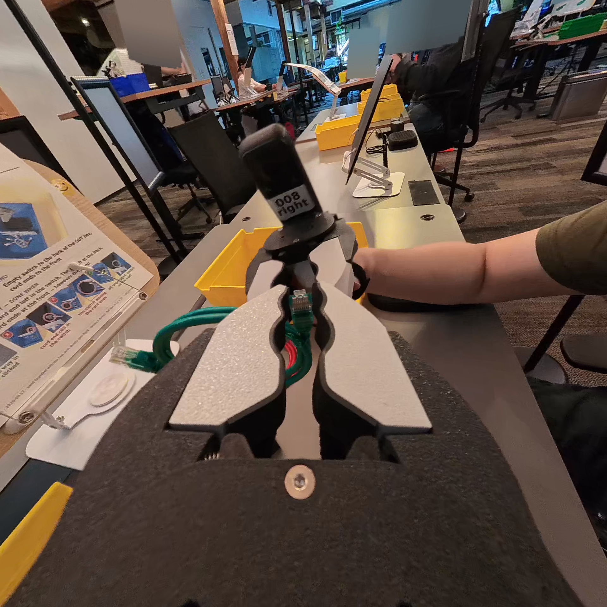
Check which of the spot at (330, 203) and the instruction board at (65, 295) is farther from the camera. The spot at (330, 203).
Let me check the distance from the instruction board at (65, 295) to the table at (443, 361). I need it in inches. 20.8 in.
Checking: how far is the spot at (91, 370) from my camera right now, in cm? 50.0 cm.
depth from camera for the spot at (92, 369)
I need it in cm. 49.5 cm.
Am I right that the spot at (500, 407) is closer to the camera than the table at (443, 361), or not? Yes.
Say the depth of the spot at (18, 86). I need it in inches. 134.6 in.
